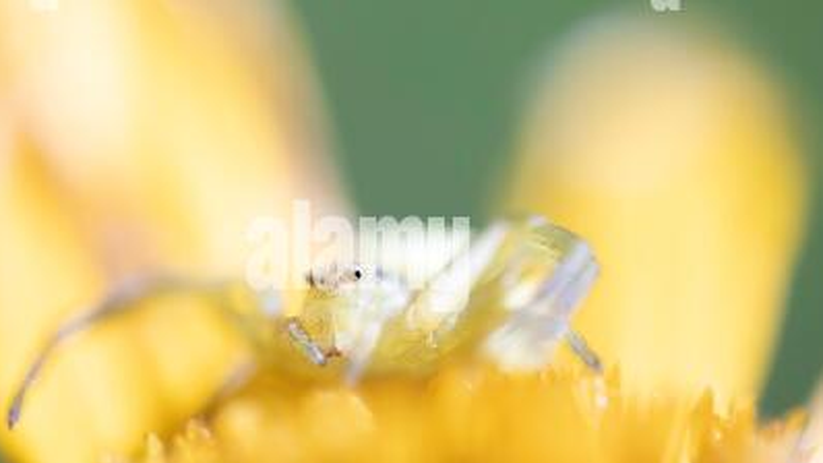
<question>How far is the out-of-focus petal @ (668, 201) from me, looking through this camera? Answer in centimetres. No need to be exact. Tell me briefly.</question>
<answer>The out-of-focus petal @ (668, 201) is at a depth of 5 cm.</answer>
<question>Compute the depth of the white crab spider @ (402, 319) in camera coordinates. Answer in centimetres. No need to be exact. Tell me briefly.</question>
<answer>The depth of the white crab spider @ (402, 319) is 5 cm.</answer>
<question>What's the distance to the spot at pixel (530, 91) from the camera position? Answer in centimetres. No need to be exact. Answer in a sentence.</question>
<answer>The distance from the camera to the spot at pixel (530, 91) comes out to 5 cm.</answer>
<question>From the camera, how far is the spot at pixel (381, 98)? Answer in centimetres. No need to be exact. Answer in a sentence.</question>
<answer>The spot at pixel (381, 98) appears at a camera distance of 5 cm.</answer>
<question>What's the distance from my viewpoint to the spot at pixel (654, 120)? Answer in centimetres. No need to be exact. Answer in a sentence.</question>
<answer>Relative to the camera, the spot at pixel (654, 120) sits at a depth of 5 cm.</answer>
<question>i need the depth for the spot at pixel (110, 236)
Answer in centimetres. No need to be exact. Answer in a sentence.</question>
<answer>The estimated depth of the spot at pixel (110, 236) from the camera is 5 cm.</answer>
